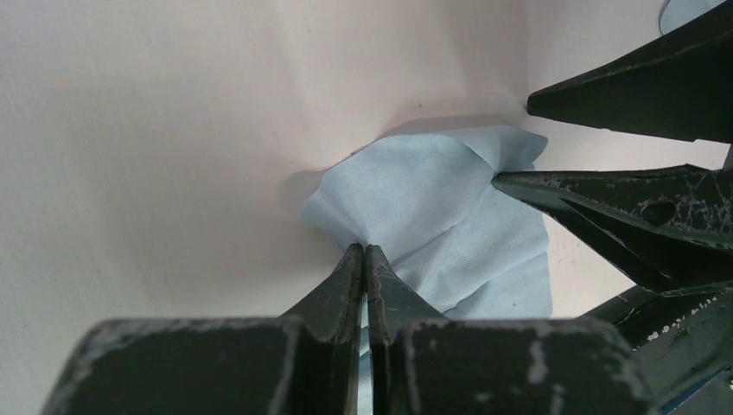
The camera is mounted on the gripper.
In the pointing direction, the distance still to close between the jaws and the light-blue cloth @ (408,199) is 2.3 cm.
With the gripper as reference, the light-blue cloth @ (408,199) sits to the right.
